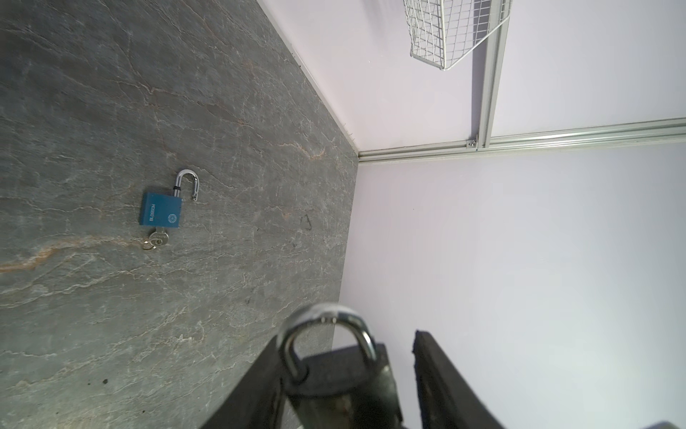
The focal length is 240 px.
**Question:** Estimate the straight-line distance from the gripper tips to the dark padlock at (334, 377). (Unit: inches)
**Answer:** 1.0

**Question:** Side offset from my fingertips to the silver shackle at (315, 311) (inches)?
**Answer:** 0.3 left

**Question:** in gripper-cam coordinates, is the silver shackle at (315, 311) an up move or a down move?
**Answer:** up

